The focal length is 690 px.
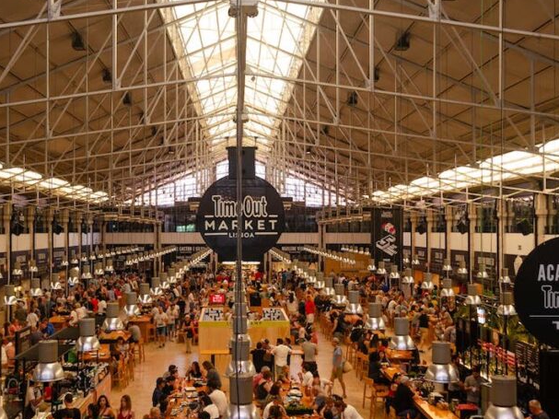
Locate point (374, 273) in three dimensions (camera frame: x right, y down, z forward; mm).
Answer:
(3593, 2422, 26454)

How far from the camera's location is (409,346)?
9.94 m

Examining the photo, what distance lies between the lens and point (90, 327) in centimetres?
1021

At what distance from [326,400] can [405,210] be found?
69.6 ft

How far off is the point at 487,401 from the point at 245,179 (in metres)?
3.70

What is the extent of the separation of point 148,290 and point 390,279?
496 inches

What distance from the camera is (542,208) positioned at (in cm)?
1974

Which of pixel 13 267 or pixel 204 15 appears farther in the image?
pixel 13 267

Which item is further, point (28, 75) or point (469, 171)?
point (469, 171)

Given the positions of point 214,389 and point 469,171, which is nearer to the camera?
point 214,389

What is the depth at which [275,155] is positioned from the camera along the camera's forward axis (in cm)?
2954

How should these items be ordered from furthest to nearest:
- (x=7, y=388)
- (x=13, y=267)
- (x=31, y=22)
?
(x=13, y=267) > (x=7, y=388) > (x=31, y=22)

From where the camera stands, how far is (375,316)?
12.4 metres

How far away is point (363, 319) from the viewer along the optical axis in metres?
18.0

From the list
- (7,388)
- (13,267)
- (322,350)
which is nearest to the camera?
(7,388)

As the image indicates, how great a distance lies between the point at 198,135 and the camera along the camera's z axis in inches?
951

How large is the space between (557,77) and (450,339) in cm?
805

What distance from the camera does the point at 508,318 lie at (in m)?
14.5

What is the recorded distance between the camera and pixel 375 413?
42.6 feet

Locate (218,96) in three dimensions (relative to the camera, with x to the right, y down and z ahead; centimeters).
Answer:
(-232, -431, 2617)

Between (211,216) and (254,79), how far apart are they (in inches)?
468

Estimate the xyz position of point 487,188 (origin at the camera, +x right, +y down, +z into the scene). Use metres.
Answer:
(7.47, -0.76, 25.24)

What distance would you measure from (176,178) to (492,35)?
29.4 meters
